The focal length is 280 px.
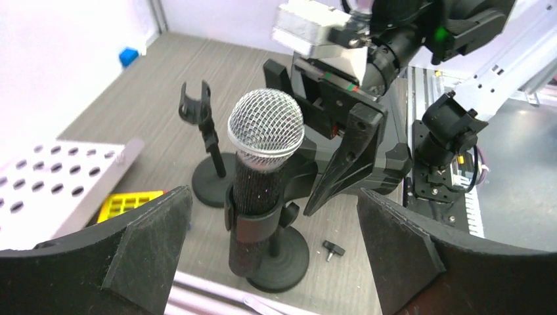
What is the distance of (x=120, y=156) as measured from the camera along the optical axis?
46.3cm

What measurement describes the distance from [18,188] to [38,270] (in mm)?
593

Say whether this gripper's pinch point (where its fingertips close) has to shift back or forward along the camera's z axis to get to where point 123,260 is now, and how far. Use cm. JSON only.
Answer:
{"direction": "back", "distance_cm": 6.5}

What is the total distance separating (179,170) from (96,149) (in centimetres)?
16.0

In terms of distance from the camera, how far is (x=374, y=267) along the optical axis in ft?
0.405

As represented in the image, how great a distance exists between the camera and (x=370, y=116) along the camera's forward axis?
0.672 feet

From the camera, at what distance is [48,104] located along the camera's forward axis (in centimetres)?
58.2

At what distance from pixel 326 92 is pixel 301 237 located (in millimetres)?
291

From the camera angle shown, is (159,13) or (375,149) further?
(159,13)

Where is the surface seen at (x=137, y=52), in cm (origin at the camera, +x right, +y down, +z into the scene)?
(-37.9, -28.3, 75.7)

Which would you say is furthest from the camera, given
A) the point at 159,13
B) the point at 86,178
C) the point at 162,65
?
the point at 159,13

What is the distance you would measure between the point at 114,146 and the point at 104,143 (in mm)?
66

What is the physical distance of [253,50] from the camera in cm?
78.9

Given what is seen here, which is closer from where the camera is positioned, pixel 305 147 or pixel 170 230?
pixel 170 230

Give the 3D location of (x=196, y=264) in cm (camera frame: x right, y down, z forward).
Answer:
(-12.9, 16.7, 44.2)

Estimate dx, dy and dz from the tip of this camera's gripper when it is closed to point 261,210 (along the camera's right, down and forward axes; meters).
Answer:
(-0.011, 0.024, 0.082)

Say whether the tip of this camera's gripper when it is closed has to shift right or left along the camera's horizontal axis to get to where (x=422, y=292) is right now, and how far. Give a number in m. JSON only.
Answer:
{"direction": "right", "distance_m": 0.046}

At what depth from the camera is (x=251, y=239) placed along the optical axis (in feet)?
0.824

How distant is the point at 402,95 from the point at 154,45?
2.243 feet

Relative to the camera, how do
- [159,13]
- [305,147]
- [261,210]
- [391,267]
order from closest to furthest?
1. [391,267]
2. [261,210]
3. [305,147]
4. [159,13]

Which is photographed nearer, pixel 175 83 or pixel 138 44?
pixel 175 83

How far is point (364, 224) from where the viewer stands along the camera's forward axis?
138 millimetres

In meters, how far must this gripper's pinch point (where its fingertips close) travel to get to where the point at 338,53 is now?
0.106

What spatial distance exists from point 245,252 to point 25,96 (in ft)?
1.838

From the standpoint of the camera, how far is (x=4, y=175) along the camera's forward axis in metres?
0.513

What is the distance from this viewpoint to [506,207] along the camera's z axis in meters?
0.512

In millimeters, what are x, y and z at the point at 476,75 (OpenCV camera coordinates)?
(306, -128, 434)
